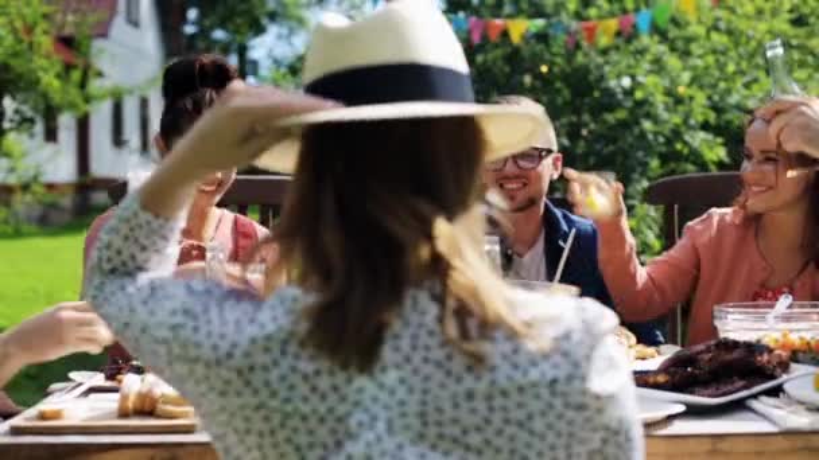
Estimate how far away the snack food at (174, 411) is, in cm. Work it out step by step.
Opposite edges: (154, 410), (194, 412)
Actual size ≈ 6.1 cm
Size in the image = √((194 - 154)² + (412 - 410)²) = 40 px
Focal length ≈ 1440 px
Depth = focal length · actual size / size in the image = 1440 · 6.1 / 40 = 219.6 cm
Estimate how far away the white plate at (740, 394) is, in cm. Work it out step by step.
Opposite edges: (643, 395), (818, 367)
Actual size ≈ 28.9 cm
Size in the image = √((818 - 643)² + (395 - 367)²) = 177 px
Depth = focal length · actual size / size in the image = 1440 · 28.9 / 177 = 235.1 cm
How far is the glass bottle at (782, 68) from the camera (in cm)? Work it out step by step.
Opposite edges: (769, 41), (792, 96)
Actual size ≈ 14.1 cm
Size in the image = √((792 - 769)² + (96 - 41)²) = 60 px
Depth = focal length · actual size / size in the image = 1440 · 14.1 / 60 = 338.4 cm
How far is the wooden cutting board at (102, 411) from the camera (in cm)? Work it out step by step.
Opposite edges: (5, 423), (198, 423)
Actual size ≈ 29.0 cm
Size in the image = 198 - 5 = 193 px
Depth = focal length · actual size / size in the image = 1440 · 29.0 / 193 = 216.4 cm
